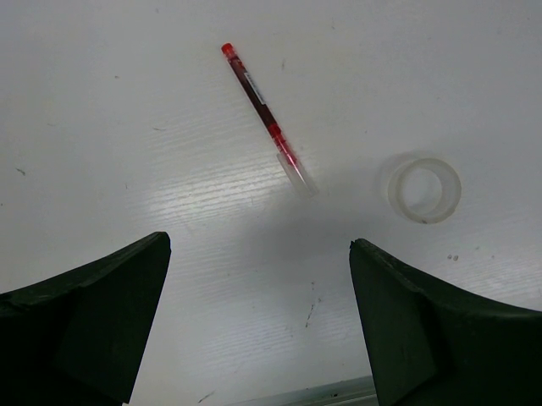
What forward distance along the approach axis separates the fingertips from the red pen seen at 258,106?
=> Around 6.0 inches
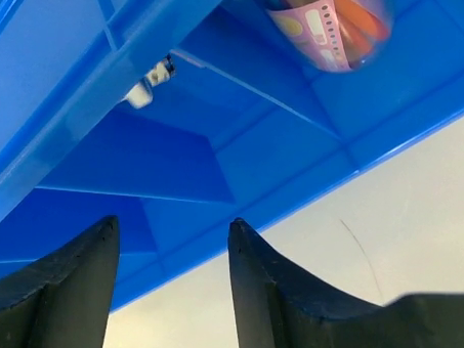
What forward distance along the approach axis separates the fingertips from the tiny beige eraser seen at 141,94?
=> Around 2.6 inches
